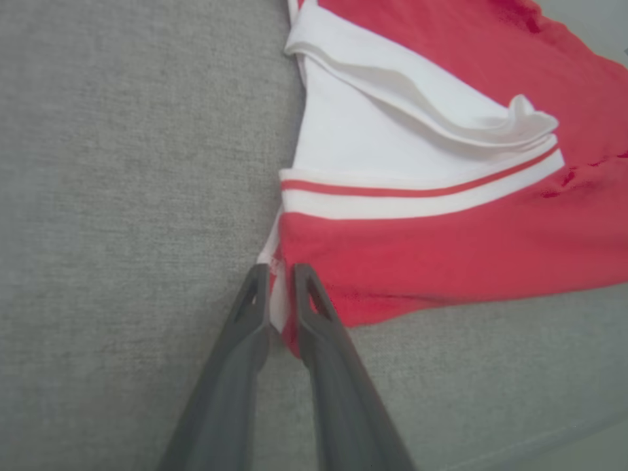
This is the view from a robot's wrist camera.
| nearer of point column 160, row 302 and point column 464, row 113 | point column 160, row 302 |
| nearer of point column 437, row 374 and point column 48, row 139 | point column 48, row 139 |
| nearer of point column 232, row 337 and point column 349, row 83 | point column 232, row 337 |
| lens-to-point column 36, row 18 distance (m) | 0.101 |
